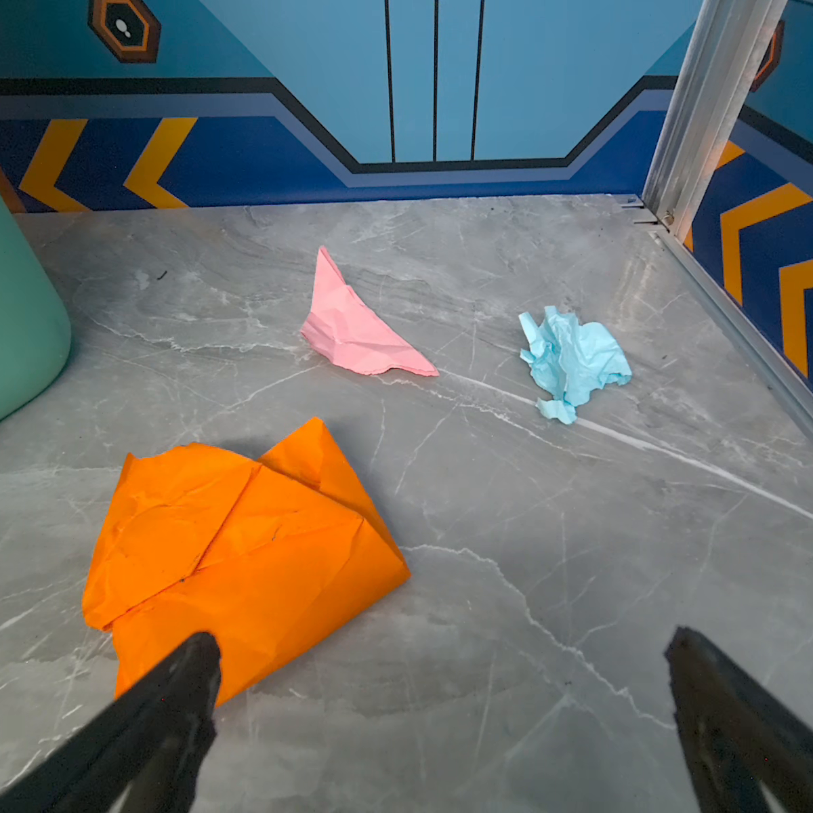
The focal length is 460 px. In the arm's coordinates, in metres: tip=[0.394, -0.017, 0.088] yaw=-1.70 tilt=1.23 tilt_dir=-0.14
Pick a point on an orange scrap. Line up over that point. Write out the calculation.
Orange scrap: pixel (237, 543)
Spot straight below the gripper: (432, 732)
Error right in the picture ≈ -0.072 m
Error up in the picture ≈ 0.050 m
Picture right, in the arm's axes = (cos(yaw), sin(yaw)) = (cos(-1.70), sin(-1.70)) = (-0.129, -0.992)
Picture up, in the arm's axes = (-sin(yaw), cos(yaw)) = (0.992, -0.129)
Move = error right × picture right + error up × picture up = -0.072 × (-0.129, -0.992) + 0.050 × (0.992, -0.129) = (0.059, 0.065) m
New position = tip + move = (0.394, -0.017) + (0.059, 0.065) = (0.453, 0.048) m
Distance to move = √(0.059² + 0.065²) = 0.088 m
Lined up already (within 0.02 m)? 0.088 ≥ 0.02, so no
